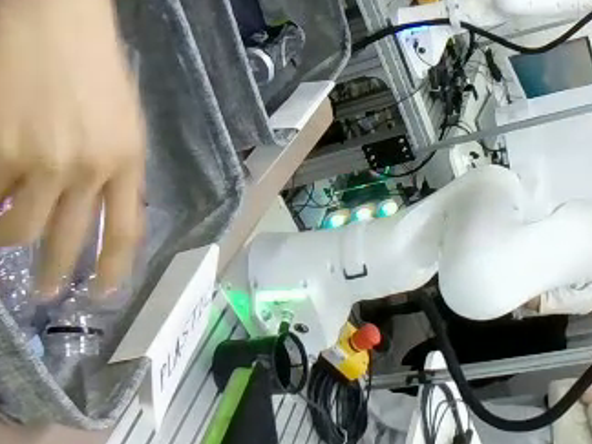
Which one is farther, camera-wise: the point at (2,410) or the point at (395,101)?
The point at (395,101), by depth.

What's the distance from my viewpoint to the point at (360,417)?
The depth is 109.7 centimetres.

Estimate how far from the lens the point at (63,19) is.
Close to 25.9 centimetres.

